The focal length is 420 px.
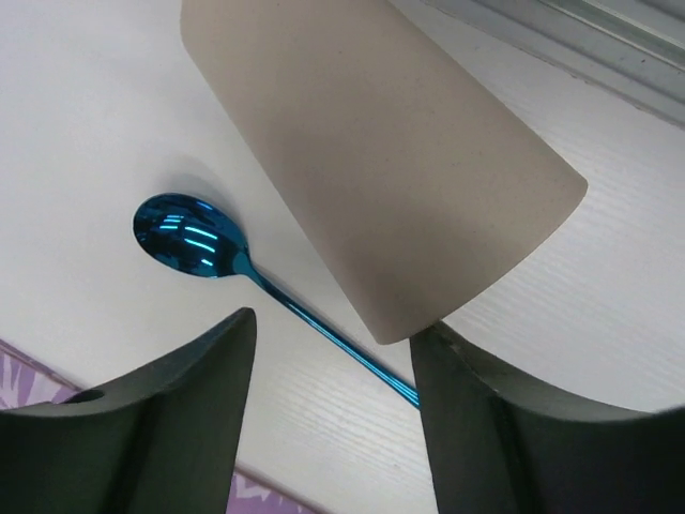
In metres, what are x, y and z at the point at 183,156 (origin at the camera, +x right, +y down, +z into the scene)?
(-0.077, -0.051, 0.204)

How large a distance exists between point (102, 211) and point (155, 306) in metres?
0.057

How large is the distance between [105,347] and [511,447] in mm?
236

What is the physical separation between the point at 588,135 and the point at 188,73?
0.178 meters

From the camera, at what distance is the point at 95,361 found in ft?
0.793

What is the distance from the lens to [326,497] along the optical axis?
0.768ft

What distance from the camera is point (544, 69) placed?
0.167m

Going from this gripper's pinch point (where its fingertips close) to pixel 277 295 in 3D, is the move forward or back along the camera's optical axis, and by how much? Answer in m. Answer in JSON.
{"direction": "forward", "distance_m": 0.061}

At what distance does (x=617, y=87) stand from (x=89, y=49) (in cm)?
24.0

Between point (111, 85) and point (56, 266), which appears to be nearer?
point (111, 85)

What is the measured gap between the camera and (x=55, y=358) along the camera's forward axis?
0.247m

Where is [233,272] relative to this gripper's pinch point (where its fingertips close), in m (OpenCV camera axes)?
(-0.049, -0.014, 0.056)

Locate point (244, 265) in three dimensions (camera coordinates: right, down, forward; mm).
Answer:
(-48, 2, 205)

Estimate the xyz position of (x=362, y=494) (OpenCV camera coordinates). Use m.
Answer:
(0.011, 0.129, 0.230)

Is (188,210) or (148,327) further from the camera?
(148,327)

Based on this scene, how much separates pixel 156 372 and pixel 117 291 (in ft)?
0.527

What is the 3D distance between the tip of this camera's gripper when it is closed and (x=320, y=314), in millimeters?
61

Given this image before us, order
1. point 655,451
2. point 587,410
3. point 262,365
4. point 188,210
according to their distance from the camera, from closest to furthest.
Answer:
point 655,451
point 587,410
point 188,210
point 262,365

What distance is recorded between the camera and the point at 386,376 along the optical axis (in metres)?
0.209

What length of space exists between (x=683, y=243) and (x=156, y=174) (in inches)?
9.49

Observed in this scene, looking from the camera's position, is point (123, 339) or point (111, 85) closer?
point (111, 85)

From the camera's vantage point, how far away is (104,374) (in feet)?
0.796

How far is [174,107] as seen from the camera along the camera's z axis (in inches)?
7.84

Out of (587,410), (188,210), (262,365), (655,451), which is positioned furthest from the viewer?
(262,365)

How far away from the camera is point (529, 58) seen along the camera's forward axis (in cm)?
16.7

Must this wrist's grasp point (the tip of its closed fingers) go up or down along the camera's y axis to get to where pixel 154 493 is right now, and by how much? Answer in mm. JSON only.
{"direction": "down", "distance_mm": 20}

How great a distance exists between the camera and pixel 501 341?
0.196 m
